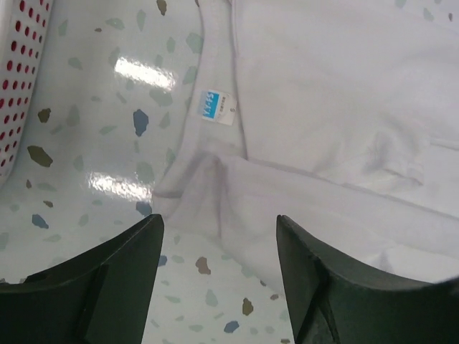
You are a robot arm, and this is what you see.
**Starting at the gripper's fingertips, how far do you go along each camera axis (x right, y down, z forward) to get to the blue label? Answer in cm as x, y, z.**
-1.1, -8.5, 8.5

